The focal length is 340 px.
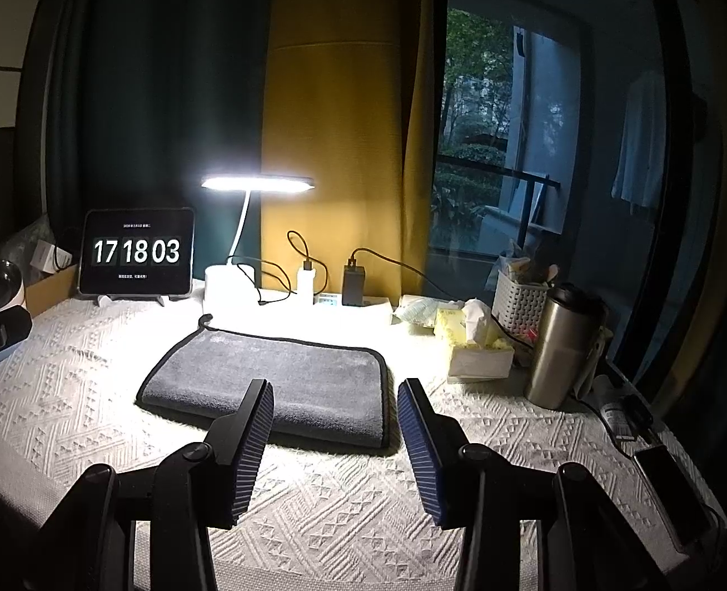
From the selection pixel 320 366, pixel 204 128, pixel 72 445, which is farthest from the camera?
pixel 204 128

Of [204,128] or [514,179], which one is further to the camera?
[514,179]

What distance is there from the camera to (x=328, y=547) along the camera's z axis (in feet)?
0.744

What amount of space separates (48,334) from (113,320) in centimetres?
13.4

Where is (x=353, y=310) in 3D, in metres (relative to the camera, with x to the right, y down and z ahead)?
(-0.019, 0.027, 0.627)

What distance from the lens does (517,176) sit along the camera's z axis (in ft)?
6.911

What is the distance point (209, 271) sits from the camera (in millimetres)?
584

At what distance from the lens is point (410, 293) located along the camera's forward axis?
0.704m

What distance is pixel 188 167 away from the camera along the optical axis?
589mm

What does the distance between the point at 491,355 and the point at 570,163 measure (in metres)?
2.193

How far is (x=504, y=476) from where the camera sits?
0.069 meters

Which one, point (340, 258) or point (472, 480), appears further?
point (340, 258)

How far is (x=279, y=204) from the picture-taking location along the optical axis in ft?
2.031

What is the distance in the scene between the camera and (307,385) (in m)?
0.425

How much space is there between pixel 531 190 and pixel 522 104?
734 mm

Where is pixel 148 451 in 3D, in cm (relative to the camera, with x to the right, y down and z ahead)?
(-22.0, 16.4, 27.9)

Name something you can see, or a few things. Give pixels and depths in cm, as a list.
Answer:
- towel (303,380): 43.3 cm
- tissue box (479,344): 43.4 cm
- steel flask (559,347): 39.3 cm

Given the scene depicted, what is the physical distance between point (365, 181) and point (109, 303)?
0.545m
